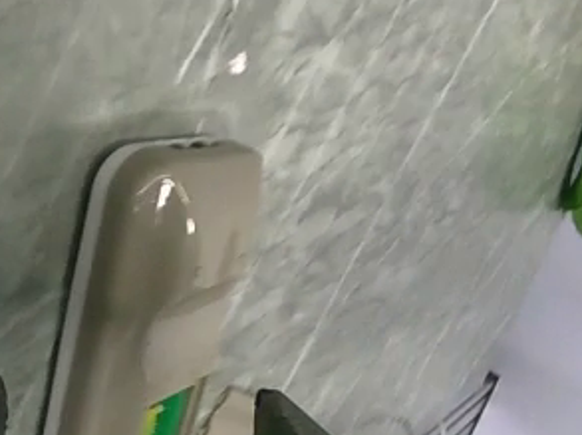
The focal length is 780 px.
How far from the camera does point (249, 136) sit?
210 millimetres

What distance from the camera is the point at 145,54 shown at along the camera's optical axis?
0.529ft

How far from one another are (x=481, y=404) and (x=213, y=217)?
69.1 centimetres

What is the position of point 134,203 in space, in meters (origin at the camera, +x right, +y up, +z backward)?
(-0.031, 0.003, -0.153)

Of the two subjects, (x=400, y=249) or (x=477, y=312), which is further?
(x=477, y=312)

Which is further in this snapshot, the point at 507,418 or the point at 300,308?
the point at 507,418

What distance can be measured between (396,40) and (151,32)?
0.402ft

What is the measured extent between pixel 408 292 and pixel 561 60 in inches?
6.39

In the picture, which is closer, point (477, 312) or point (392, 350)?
point (392, 350)

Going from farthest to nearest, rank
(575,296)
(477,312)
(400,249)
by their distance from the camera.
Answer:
(575,296), (477,312), (400,249)

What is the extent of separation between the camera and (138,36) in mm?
157

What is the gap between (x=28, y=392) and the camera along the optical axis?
170mm

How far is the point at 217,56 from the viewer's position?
18.3 centimetres

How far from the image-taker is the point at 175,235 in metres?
0.160

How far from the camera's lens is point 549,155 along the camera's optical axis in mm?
550

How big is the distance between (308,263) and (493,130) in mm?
170

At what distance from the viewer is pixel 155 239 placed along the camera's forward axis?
158 millimetres

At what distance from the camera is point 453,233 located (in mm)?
430

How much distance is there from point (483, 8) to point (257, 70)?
153mm

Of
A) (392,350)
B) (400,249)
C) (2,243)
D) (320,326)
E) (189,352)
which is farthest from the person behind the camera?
(392,350)

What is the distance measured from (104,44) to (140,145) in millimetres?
22

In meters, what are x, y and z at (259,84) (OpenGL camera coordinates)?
(-0.009, 0.033, -0.204)

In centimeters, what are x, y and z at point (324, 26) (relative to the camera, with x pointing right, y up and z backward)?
(0.8, 5.1, -22.2)
